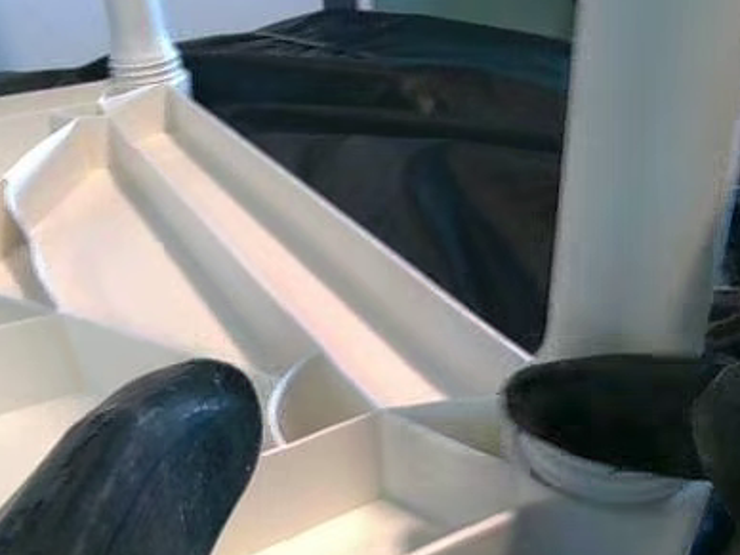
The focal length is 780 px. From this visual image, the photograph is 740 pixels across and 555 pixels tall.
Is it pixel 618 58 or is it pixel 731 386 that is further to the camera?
pixel 618 58

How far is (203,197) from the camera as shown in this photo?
40.6cm

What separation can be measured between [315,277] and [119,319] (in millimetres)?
79

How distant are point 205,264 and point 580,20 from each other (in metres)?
0.211

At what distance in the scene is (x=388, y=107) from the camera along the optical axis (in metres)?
0.535

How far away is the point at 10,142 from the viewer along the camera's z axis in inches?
18.00

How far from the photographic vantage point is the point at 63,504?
2.58 inches

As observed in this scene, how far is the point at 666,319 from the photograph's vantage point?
17.0cm

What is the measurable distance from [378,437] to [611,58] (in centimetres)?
11.3

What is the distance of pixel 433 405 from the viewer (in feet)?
0.700

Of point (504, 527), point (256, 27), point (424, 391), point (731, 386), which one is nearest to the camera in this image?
point (731, 386)

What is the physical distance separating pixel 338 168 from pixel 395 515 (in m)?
0.249

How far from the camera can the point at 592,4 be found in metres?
0.152

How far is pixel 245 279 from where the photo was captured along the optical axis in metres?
0.301

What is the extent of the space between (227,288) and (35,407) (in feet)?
0.276

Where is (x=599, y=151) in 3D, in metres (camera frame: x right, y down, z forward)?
(0.047, -0.026, 0.160)

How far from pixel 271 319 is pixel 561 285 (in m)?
0.123

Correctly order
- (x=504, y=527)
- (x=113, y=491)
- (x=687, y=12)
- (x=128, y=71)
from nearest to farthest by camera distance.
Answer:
(x=113, y=491) < (x=687, y=12) < (x=504, y=527) < (x=128, y=71)

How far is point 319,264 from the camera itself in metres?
0.331

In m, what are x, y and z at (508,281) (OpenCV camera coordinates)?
(0.055, 0.001, 0.305)

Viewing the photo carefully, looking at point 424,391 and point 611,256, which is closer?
point 611,256

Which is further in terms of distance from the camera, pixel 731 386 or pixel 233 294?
pixel 233 294

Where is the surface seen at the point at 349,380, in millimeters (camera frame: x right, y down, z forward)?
(-5, 30, 230)
